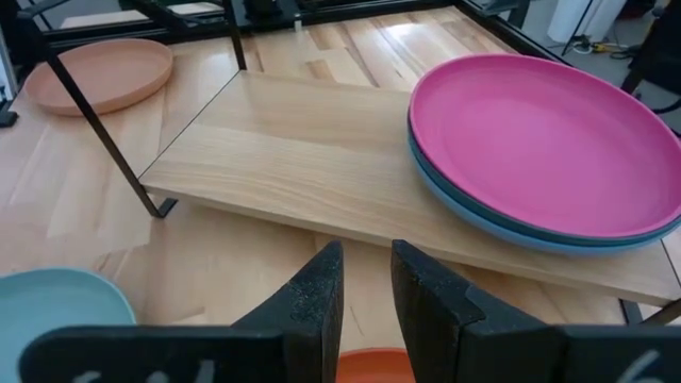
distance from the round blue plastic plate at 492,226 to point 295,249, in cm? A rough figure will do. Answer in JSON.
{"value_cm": 16}

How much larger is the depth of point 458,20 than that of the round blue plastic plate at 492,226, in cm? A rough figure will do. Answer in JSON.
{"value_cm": 39}

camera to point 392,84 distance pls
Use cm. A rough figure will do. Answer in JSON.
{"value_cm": 47}

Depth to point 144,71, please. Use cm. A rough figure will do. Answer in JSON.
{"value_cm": 49}

